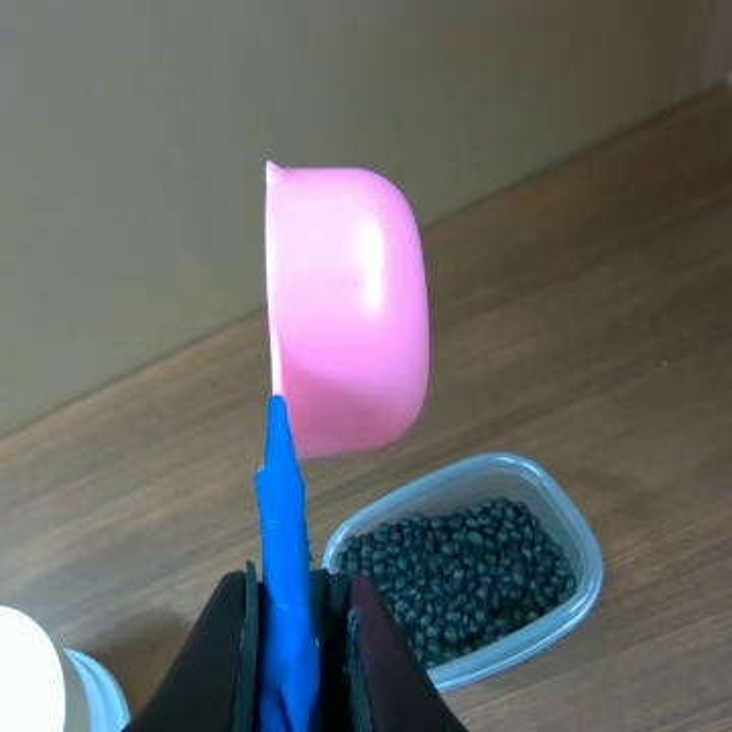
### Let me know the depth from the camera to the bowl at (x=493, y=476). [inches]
17.1 in, roughly.

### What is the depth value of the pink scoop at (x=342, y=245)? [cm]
Its depth is about 13.3 cm.

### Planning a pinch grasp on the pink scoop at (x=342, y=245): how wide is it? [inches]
Roughly 1.2 in.

